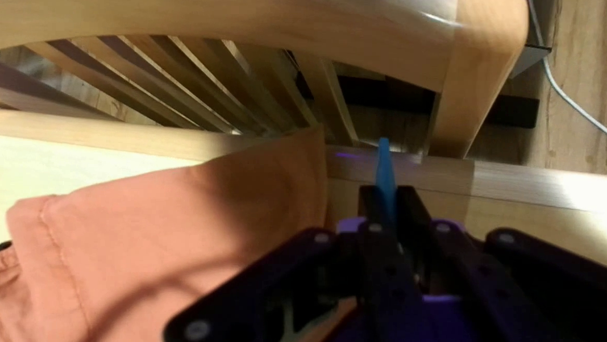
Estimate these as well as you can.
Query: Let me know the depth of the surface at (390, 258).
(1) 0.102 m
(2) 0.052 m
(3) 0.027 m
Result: 1
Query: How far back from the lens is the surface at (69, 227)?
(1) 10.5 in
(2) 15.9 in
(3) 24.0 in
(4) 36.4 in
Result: 1
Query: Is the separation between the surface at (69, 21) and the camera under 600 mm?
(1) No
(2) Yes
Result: 2
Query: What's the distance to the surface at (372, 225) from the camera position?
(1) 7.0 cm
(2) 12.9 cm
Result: 2
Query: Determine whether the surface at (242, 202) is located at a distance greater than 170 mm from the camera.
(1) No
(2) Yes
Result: 2
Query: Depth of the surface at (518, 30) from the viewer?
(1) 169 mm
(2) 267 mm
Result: 1
